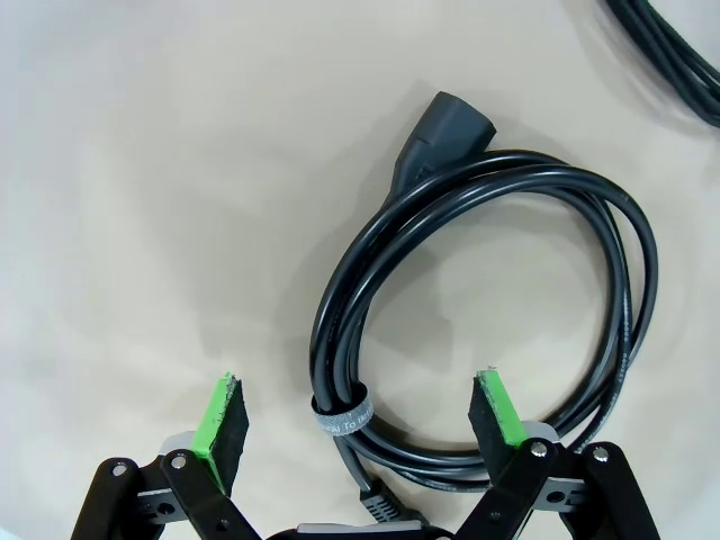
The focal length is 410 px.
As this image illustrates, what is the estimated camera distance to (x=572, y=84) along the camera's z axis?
126 mm

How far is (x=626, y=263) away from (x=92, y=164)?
215 mm

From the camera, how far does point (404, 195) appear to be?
0.117m

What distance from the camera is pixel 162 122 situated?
0.416ft

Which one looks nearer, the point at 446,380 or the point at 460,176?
the point at 460,176

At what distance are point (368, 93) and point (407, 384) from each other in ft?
0.368

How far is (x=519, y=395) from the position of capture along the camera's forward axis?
0.168m

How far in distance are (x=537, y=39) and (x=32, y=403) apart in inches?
11.57

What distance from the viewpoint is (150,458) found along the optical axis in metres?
0.176

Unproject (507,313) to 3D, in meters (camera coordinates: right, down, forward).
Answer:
(0.059, 0.014, 0.154)

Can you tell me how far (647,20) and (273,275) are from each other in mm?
173

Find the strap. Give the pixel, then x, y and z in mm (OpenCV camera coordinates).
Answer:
[342,419], at (-6, 52, 143)

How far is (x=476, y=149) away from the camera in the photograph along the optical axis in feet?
0.398

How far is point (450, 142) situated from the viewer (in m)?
0.119

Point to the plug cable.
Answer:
(484, 325)

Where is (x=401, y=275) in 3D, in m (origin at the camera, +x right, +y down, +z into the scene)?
(0.015, -0.001, 0.148)

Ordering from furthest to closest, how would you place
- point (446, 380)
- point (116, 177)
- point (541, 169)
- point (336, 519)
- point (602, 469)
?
1. point (336, 519)
2. point (446, 380)
3. point (116, 177)
4. point (541, 169)
5. point (602, 469)

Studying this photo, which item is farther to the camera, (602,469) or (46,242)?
(46,242)

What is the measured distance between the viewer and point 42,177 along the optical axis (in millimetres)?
129
